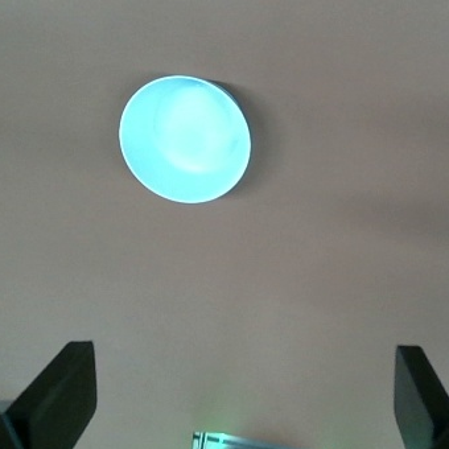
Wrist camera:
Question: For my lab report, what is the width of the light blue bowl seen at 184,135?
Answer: Looks like 11.8cm.

